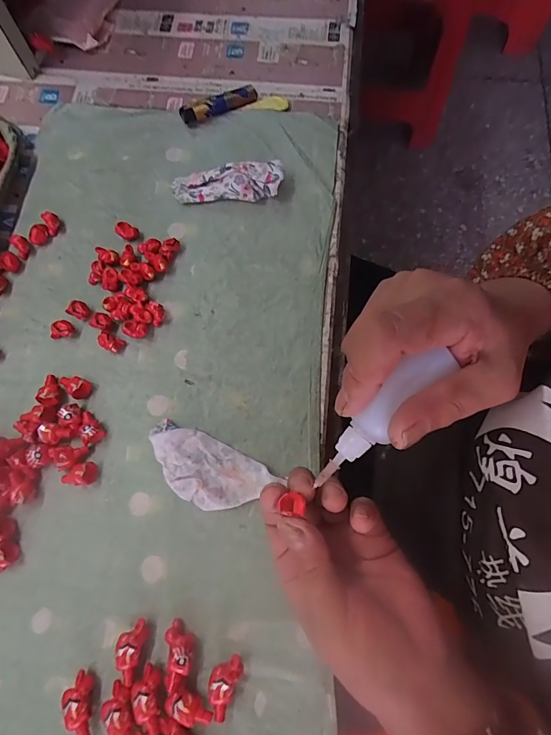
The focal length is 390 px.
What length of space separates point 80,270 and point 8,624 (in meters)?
0.28

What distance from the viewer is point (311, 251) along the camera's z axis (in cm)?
35.0

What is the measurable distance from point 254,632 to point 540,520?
0.20 m

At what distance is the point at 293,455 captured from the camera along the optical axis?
30.6cm

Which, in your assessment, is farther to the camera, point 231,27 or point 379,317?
point 231,27

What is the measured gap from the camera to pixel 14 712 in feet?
0.84

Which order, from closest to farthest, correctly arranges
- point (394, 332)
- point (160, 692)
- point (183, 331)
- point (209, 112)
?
point (394, 332)
point (160, 692)
point (183, 331)
point (209, 112)

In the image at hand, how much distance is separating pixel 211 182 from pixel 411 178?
105.1 centimetres

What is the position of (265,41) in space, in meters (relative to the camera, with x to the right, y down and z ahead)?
(-0.011, -0.357, 0.422)

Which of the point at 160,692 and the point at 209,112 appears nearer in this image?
the point at 160,692

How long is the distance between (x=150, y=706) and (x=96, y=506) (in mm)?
134

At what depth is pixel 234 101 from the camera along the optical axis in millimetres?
386

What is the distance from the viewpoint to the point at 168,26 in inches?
17.01

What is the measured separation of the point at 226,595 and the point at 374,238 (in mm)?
1111

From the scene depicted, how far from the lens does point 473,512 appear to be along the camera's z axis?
277 mm

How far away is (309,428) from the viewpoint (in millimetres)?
310

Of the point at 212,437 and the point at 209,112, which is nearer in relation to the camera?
the point at 212,437

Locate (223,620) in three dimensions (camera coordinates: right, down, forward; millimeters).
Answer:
(-37, 180, 274)

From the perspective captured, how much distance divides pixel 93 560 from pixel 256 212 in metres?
0.32

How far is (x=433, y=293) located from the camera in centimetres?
18.8

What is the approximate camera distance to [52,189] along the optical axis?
0.37m

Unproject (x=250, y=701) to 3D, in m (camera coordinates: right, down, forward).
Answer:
(-0.017, 0.226, 0.260)

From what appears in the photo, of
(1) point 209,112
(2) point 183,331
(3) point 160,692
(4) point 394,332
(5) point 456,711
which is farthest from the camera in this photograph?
(1) point 209,112
